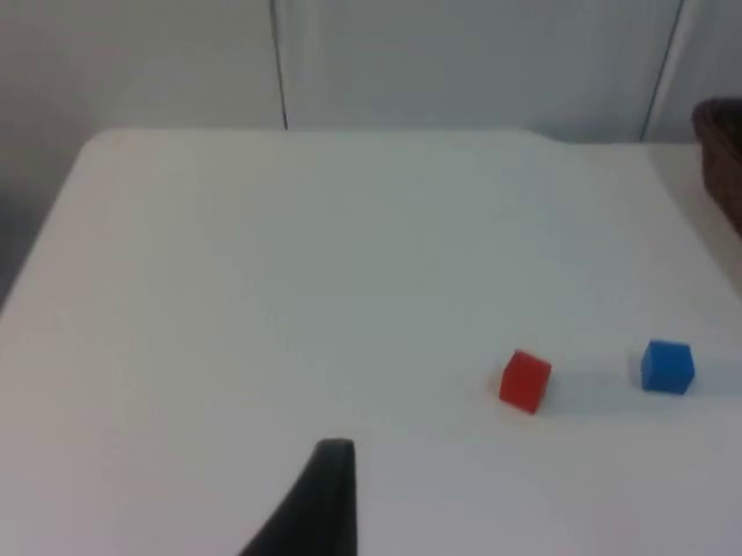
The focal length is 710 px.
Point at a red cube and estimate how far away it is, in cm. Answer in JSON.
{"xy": [525, 381], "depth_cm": 51.4}
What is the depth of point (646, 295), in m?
0.617
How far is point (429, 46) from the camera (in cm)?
72.2
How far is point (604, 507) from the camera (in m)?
0.474
